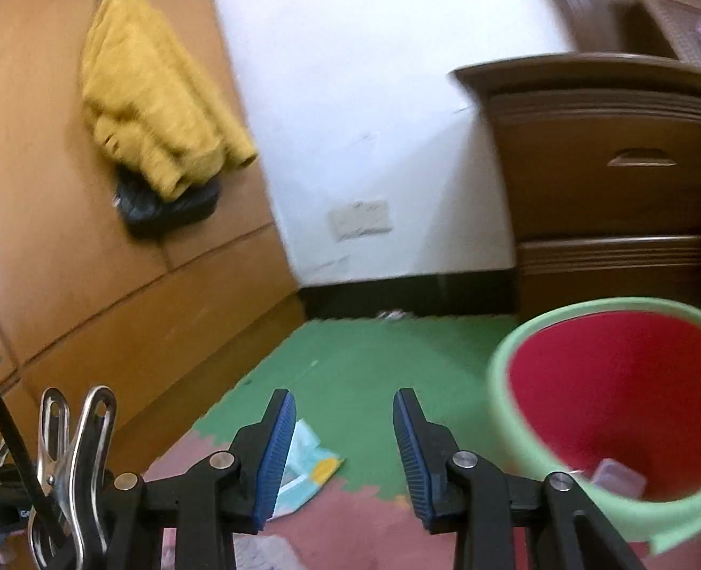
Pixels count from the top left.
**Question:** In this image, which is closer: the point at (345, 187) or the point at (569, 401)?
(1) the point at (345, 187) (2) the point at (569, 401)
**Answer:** 2

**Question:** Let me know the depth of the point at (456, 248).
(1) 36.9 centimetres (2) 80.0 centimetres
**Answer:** 2

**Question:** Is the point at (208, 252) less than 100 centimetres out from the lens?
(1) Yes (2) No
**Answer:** 1

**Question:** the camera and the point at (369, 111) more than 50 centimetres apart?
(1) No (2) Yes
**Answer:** 2

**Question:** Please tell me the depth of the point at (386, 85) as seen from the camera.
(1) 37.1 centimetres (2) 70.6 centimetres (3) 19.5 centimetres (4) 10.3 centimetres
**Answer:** 2

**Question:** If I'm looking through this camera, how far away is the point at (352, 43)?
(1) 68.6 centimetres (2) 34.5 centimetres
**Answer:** 1

